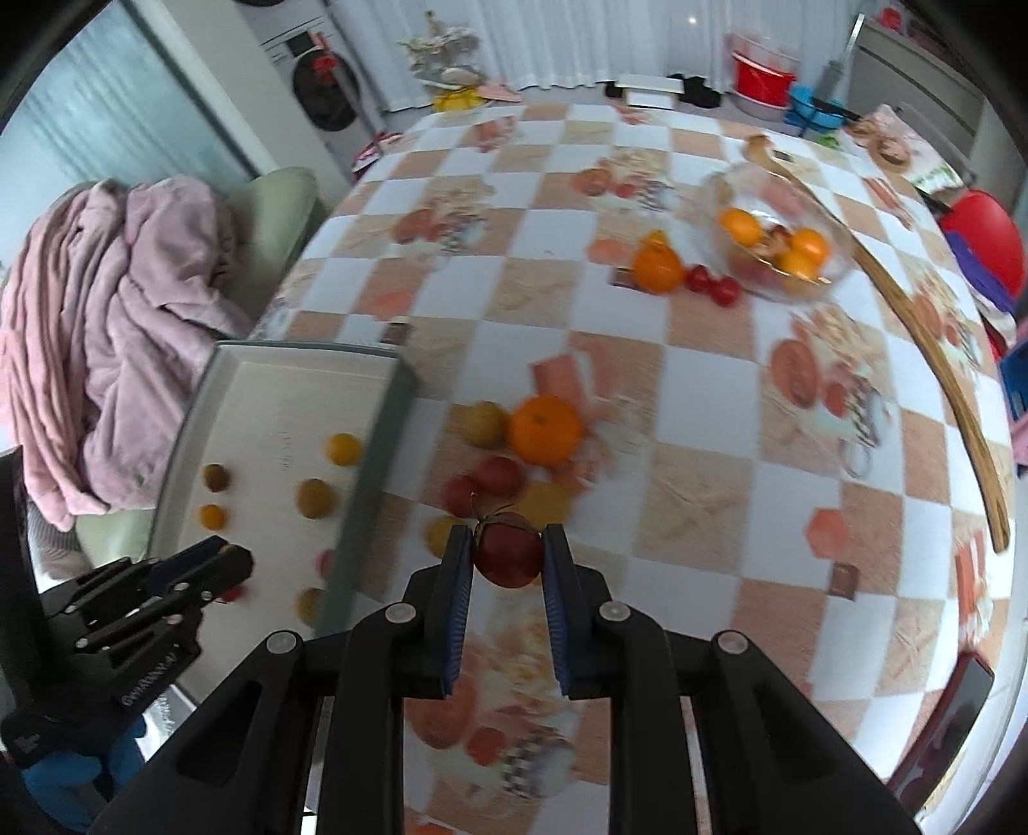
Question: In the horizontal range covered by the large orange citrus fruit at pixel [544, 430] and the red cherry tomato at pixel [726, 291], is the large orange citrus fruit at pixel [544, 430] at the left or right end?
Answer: left

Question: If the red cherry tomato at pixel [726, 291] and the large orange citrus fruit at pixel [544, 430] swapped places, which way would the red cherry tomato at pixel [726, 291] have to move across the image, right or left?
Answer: left

